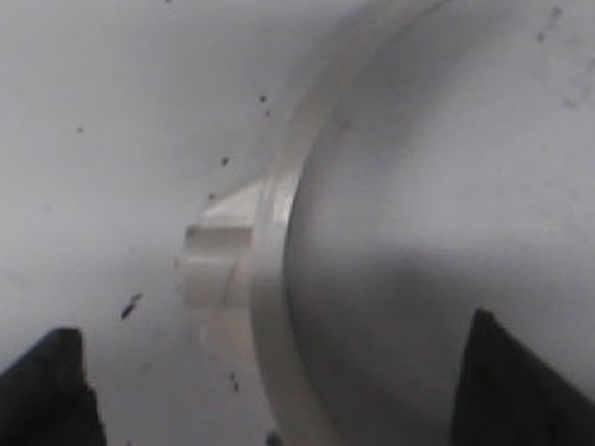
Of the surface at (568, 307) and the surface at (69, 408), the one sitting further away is the surface at (568, 307).
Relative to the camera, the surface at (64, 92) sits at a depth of 16.5 cm.
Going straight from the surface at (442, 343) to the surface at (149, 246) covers 5.8 cm.
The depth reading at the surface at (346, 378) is 16.9 cm.
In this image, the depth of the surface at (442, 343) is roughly 16.8 cm.
